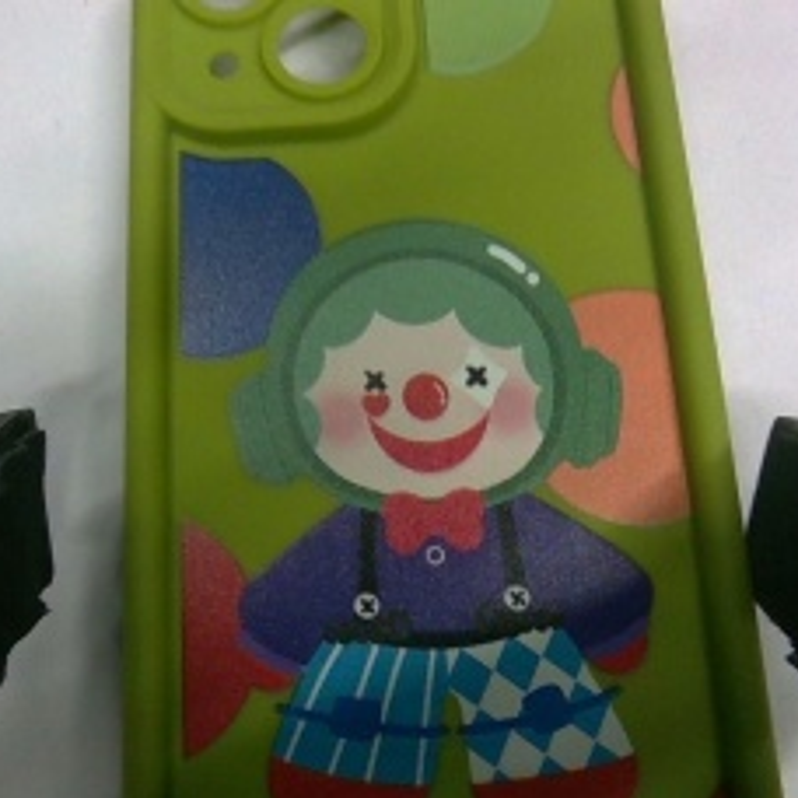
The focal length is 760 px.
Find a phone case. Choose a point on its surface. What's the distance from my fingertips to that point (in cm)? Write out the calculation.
Where the fingertips would meet: pixel (390, 471), depth ≈ 11.4 cm
Phone case: pixel (442, 638), depth ≈ 9.1 cm
Ahead = object depth - fingertip depth = 9.1 - 11.4 = -2.3 cm
Right of the fingertips ≈ 0.4 cm
Down from the fingertips ≈ 1.9 cm
Straight-line distance = √(ahead² + right² + down²) = √((-2.3)² + 0.4² + 1.9²) = 3.0 cm
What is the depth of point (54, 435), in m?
0.110
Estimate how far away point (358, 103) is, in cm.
10.3
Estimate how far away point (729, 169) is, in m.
0.112
